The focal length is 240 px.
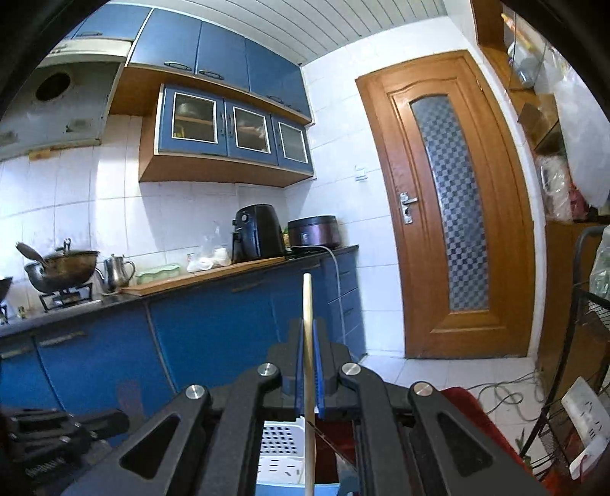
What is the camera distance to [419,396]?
0.061m

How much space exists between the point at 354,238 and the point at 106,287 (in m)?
1.417

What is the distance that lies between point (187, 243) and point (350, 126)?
1.250 metres

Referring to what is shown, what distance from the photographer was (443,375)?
3.484 feet

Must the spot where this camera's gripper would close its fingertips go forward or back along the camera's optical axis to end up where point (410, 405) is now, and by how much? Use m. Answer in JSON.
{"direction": "back", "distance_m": 0.066}

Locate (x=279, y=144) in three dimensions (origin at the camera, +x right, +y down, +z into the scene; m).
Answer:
(-0.161, -0.747, 1.303)

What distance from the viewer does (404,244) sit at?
1272 mm

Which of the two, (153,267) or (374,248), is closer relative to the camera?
(153,267)

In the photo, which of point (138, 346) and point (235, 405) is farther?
point (138, 346)

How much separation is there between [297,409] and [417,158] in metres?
1.403

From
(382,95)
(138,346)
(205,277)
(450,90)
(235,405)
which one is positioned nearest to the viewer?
(235,405)

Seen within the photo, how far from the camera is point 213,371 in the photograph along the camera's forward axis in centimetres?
67.0

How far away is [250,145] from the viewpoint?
111.9 cm

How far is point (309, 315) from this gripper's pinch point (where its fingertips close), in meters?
0.014

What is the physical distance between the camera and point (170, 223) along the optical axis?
105.6cm

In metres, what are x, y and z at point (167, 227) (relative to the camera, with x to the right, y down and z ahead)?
(-0.708, -0.194, 1.045)

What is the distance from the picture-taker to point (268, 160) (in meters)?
1.219

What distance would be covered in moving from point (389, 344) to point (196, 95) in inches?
73.68

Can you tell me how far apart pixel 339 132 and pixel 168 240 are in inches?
49.93

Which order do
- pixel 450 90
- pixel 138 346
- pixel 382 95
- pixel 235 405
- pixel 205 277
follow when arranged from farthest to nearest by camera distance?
1. pixel 382 95
2. pixel 450 90
3. pixel 205 277
4. pixel 138 346
5. pixel 235 405

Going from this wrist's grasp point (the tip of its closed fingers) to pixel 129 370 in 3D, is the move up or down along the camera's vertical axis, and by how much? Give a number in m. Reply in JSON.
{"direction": "down", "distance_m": 0.249}

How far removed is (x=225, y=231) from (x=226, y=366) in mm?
679

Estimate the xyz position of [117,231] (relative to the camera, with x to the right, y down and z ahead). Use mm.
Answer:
(-878, -158, 828)

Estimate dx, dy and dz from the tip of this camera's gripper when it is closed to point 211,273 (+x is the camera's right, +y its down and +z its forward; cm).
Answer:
(-29.4, -1.1, 55.8)

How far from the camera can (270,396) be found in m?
0.073

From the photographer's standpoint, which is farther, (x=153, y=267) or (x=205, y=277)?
(x=153, y=267)

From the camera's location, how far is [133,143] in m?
0.861
